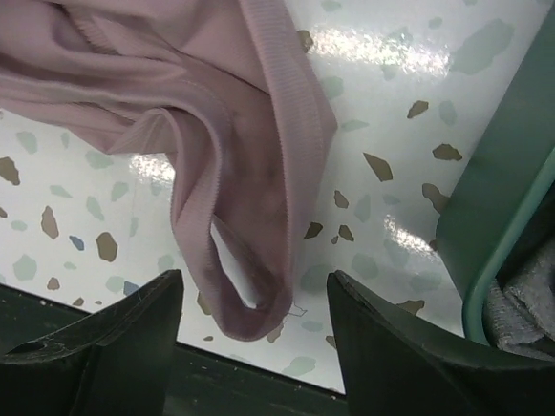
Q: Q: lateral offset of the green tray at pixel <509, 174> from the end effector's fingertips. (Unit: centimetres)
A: right: 8.0cm
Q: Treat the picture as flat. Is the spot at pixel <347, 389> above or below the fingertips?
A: below
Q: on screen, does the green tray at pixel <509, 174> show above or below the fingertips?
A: above
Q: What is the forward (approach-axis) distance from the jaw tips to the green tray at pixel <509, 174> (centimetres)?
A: 0.7cm
